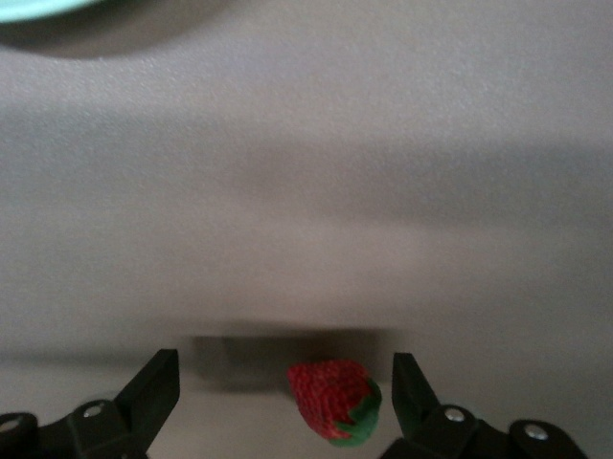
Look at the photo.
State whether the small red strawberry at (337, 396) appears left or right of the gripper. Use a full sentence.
Horizontally, the small red strawberry at (337, 396) is offset from the gripper to the right.
